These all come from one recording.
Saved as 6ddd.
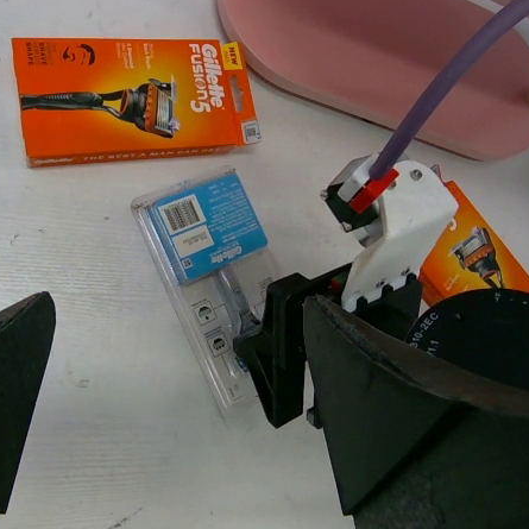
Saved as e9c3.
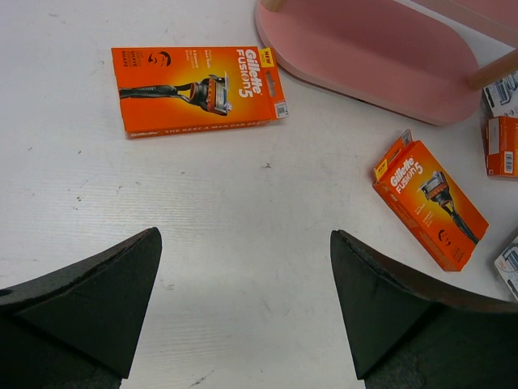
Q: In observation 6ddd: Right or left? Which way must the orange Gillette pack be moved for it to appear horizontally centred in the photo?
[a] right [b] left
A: a
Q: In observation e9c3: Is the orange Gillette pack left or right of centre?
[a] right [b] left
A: a
